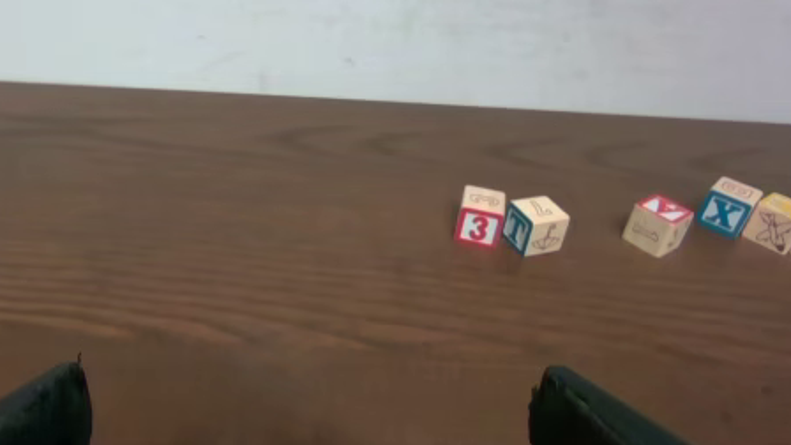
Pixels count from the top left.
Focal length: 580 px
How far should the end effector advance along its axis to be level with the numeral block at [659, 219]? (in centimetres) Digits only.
27.7

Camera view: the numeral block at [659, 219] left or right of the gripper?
right

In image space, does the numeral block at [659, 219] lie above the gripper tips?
yes

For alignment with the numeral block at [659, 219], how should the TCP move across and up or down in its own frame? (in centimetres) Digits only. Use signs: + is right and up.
(24.1, -11.9)

